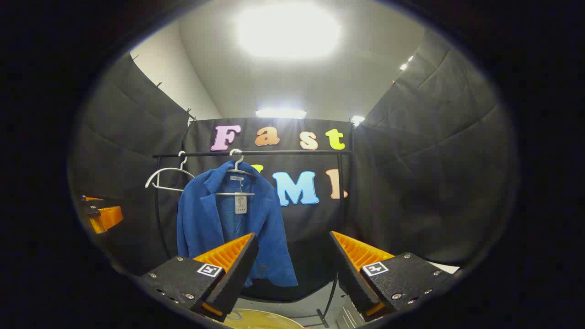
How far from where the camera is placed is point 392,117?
2.480 feet

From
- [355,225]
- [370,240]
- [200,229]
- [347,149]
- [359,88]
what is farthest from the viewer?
[359,88]

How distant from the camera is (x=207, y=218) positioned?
0.371 meters

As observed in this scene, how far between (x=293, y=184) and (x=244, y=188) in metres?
0.637

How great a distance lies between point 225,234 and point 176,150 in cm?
112.3

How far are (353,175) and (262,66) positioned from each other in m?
2.056

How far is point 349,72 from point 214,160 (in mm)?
2311

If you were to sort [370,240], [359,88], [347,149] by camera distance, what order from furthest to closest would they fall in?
[359,88], [347,149], [370,240]

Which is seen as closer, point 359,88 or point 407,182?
point 407,182

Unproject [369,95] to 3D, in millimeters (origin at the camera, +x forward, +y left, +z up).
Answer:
(2194, -1421, 1551)

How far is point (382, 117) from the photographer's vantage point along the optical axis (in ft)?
2.907

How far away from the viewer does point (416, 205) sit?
565 millimetres

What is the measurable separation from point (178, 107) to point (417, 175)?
204.0 cm

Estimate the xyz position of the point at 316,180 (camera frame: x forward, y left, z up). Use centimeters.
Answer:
(119.8, -18.5, -12.0)

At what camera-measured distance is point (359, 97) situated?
2.312m

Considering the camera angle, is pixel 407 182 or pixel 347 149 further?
pixel 347 149

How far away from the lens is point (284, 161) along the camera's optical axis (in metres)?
1.244

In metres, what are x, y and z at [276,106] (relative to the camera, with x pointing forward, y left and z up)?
(2.674, 0.334, 1.384)

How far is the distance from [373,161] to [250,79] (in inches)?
86.12

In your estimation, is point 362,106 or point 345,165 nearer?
point 345,165

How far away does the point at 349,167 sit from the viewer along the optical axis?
1.313 metres

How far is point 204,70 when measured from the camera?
1.438 metres

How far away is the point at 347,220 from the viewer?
3.807ft
